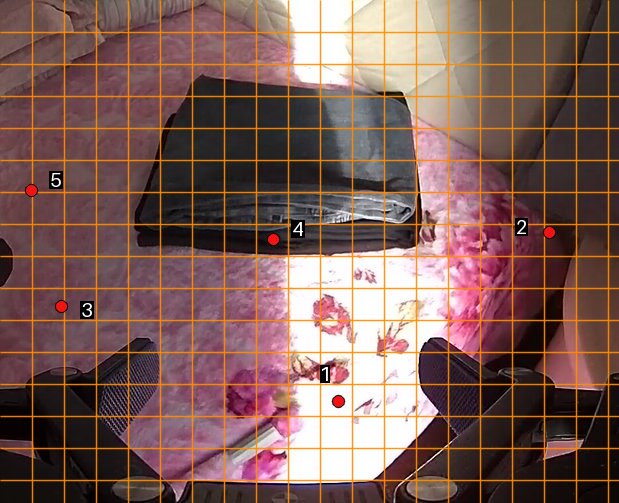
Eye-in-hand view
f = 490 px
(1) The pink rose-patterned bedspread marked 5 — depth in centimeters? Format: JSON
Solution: {"estimate_cm": 69.8}
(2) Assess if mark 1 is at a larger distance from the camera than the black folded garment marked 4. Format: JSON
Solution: {"estimate": false}
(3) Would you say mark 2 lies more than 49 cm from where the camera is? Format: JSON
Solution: {"estimate": true}
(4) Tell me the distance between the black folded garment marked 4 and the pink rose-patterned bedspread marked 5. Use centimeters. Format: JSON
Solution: {"estimate_cm": 42.0}
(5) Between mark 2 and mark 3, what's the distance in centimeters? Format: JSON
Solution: {"estimate_cm": 67.0}
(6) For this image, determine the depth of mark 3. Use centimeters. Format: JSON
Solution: {"estimate_cm": 56.6}
